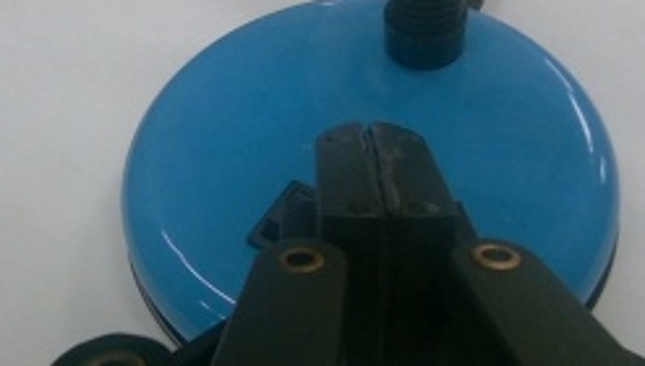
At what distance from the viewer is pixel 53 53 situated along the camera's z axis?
22.7cm

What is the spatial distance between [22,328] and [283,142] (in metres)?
0.089

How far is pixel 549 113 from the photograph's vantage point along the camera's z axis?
159mm

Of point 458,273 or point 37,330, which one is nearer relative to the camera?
point 458,273

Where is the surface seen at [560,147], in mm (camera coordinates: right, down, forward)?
(64, -10, 152)

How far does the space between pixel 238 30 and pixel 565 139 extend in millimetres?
108

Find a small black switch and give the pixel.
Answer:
[283, 218]

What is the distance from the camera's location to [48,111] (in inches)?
8.16

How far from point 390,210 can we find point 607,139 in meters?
0.101

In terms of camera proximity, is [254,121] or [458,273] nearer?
[458,273]

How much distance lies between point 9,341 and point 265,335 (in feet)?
0.414

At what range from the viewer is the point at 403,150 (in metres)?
0.102

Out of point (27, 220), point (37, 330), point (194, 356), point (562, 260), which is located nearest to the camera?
point (194, 356)

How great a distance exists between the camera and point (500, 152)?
0.498ft

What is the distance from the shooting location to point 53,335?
0.508 feet

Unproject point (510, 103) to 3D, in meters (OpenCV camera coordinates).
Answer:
(0.054, -0.023, 0.162)

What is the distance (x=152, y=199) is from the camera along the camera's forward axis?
15.2 cm

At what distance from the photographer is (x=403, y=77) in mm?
171
